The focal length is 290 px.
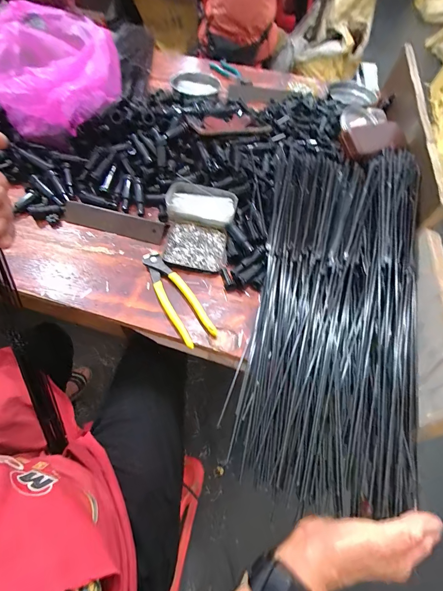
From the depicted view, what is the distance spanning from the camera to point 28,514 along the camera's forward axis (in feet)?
0.756

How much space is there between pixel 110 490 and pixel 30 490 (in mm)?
151

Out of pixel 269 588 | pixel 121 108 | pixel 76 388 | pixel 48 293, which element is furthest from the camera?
pixel 76 388

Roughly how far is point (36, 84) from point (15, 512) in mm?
585

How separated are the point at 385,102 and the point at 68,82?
0.720m

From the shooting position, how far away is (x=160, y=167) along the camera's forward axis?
51.9cm

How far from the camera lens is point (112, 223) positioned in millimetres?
484

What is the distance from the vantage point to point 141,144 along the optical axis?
20.68 inches

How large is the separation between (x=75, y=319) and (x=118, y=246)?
0.747m

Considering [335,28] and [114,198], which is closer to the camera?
[114,198]

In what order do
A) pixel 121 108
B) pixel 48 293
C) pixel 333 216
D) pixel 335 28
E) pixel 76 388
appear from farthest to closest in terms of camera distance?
1. pixel 335 28
2. pixel 76 388
3. pixel 121 108
4. pixel 333 216
5. pixel 48 293

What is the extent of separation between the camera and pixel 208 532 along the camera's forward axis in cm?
85.0

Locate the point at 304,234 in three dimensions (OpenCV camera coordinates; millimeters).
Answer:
(127, -97, 468)

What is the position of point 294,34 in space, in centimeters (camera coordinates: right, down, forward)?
(41.7, -153.8, 173.0)

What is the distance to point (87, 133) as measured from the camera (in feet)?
1.747

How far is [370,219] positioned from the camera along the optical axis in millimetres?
478

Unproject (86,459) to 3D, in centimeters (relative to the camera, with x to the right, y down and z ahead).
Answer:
(-20.1, 24.0, 42.0)

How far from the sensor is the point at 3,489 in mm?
240

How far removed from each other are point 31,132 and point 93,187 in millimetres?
161

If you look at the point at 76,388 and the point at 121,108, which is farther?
the point at 76,388

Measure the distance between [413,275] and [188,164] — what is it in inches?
16.04

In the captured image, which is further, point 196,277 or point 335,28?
point 335,28

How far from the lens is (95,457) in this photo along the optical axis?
0.424m
